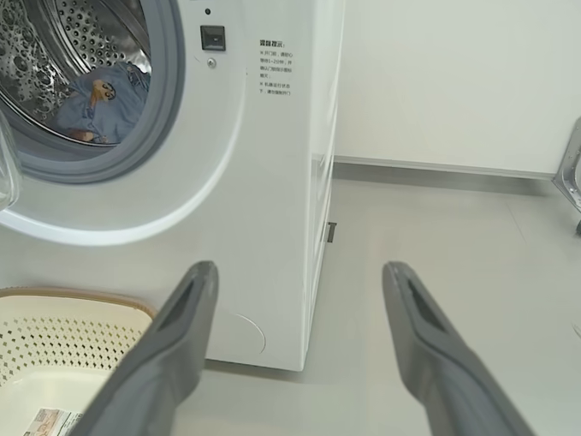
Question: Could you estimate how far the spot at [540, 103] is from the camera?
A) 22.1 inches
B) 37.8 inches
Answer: B

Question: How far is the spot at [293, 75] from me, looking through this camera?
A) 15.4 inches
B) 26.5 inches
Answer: A

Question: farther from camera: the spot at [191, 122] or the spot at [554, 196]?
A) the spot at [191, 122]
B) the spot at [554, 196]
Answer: B

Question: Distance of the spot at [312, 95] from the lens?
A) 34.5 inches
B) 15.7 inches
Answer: B

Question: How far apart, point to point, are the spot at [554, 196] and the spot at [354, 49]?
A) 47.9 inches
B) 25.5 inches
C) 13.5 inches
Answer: B

